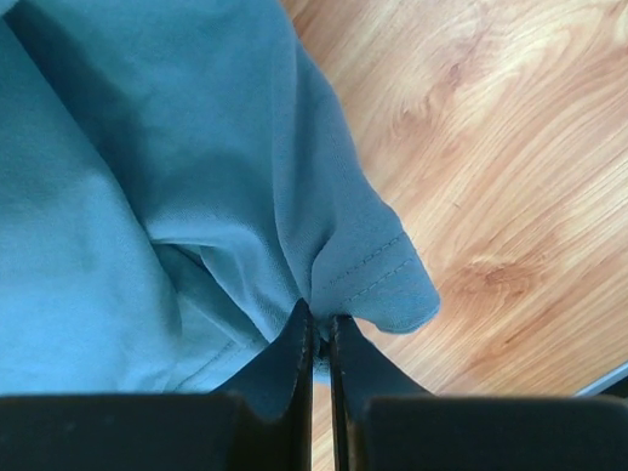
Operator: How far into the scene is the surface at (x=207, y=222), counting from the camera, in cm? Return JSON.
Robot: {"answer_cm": 17.1}
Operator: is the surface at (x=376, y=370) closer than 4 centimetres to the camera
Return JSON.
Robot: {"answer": false}
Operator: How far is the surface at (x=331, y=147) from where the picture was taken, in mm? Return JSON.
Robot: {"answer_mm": 149}
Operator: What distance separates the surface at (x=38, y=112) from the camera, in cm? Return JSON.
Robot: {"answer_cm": 15.4}
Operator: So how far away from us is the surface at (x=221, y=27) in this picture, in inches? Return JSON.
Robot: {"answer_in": 6.0}
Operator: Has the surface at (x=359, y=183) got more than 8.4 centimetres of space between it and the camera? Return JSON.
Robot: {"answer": true}
